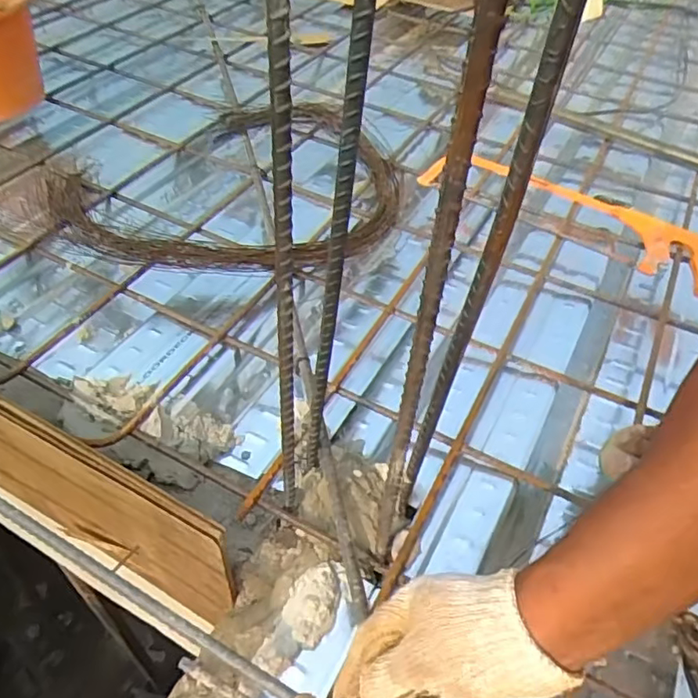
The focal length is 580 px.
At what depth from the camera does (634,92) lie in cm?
119.9

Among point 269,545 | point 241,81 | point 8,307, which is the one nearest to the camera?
point 269,545

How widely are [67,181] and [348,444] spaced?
0.603m

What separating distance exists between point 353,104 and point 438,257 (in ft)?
0.402

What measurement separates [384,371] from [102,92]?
0.922 metres

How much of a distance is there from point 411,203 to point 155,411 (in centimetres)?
57.3

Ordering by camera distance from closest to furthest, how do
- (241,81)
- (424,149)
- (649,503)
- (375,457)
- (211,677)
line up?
(649,503) < (211,677) < (375,457) < (424,149) < (241,81)

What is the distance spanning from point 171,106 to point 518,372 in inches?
33.33

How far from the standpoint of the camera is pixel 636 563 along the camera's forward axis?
29.7 cm

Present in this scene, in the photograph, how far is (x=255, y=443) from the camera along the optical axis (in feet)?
2.107

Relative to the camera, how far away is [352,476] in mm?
557

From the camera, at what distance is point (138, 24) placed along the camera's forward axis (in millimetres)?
1369

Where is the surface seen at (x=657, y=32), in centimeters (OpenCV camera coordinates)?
(76.1, -78.0, 143.3)

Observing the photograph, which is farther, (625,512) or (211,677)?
(211,677)

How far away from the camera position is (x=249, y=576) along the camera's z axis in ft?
1.834

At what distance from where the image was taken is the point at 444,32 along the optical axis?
1.433 metres

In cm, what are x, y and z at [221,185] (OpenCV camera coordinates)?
(-22.3, -28.5, 101.5)

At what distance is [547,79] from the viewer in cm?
24.8

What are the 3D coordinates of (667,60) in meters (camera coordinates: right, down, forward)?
(0.751, -0.681, 1.373)

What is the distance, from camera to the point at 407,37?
145.3 cm

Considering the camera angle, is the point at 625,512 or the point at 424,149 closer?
the point at 625,512

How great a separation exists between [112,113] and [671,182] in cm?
113.0

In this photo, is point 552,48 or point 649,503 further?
point 649,503
